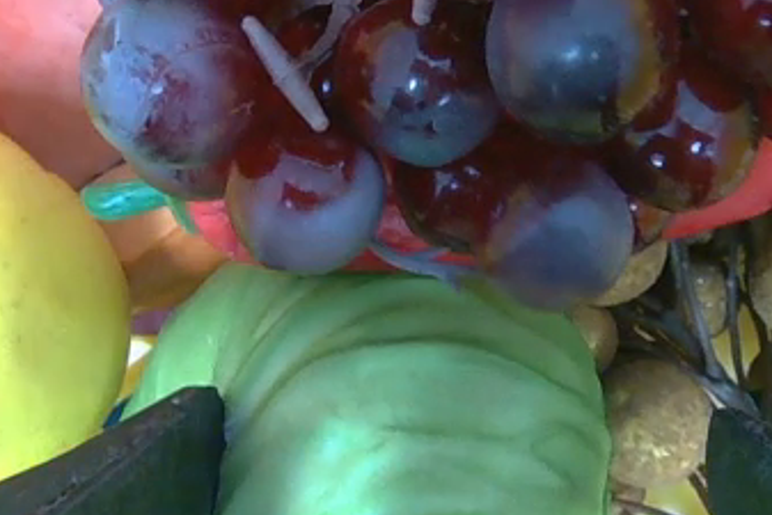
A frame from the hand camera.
| fingertips to the pale green cabbage @ column 413, row 509 | 0.02 metres |
